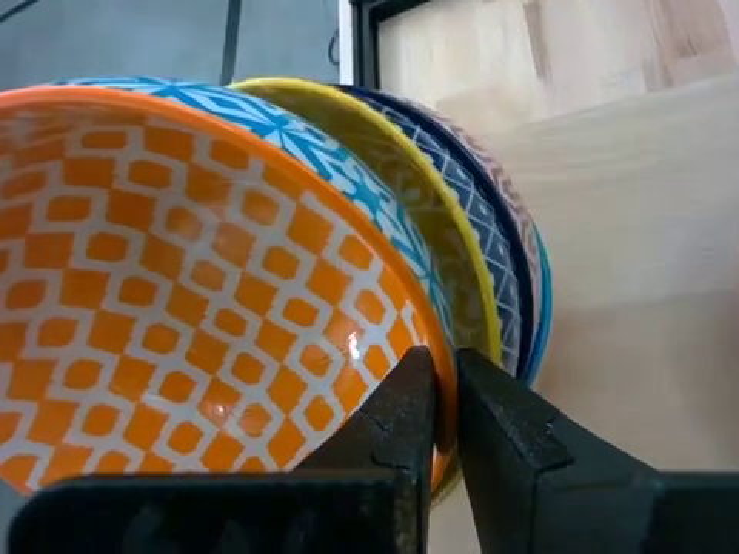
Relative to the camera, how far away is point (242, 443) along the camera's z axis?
0.15 m

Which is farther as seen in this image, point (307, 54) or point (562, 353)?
point (307, 54)

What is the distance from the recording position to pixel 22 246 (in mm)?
137

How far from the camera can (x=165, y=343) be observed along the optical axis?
0.16m

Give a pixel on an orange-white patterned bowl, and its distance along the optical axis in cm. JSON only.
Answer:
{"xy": [133, 277], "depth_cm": 15.2}

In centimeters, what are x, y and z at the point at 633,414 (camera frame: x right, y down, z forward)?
(9.4, 4.9, 17.1)

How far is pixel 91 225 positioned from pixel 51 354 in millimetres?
41

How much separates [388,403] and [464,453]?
0.85 inches

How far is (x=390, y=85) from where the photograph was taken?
1.516 ft

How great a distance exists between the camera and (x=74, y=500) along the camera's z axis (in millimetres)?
36

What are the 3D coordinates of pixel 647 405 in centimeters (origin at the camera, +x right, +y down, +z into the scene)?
(9.9, 4.6, 17.0)

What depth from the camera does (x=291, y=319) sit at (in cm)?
14.9

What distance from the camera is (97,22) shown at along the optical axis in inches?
102.46

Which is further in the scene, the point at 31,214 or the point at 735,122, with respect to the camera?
the point at 735,122

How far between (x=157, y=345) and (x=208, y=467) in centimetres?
4.0

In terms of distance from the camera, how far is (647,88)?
0.35m

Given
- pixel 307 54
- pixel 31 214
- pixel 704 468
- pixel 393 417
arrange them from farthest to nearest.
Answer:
pixel 307 54, pixel 704 468, pixel 31 214, pixel 393 417

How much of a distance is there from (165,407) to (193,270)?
0.144 ft
